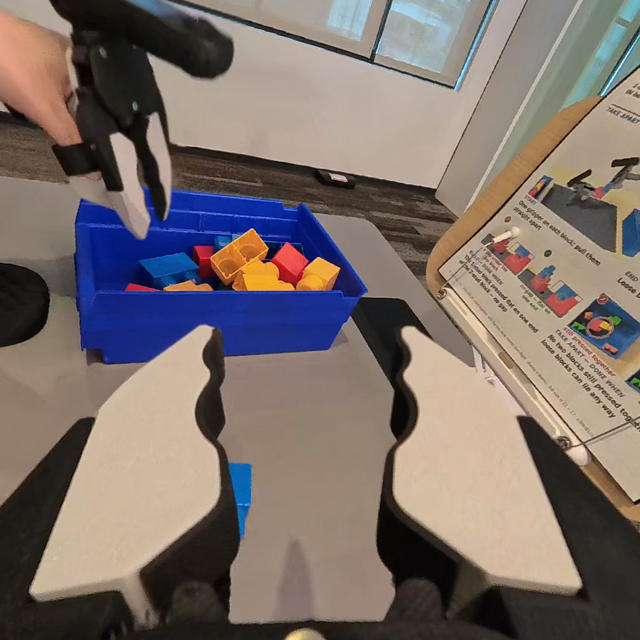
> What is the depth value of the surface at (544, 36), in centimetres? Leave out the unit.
291.4
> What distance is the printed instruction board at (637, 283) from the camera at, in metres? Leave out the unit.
0.349
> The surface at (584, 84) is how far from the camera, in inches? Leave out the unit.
144.5
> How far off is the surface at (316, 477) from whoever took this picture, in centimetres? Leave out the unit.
40.7
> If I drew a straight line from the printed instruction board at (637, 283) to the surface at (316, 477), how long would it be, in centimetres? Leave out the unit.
31.4
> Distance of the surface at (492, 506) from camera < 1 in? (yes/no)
No
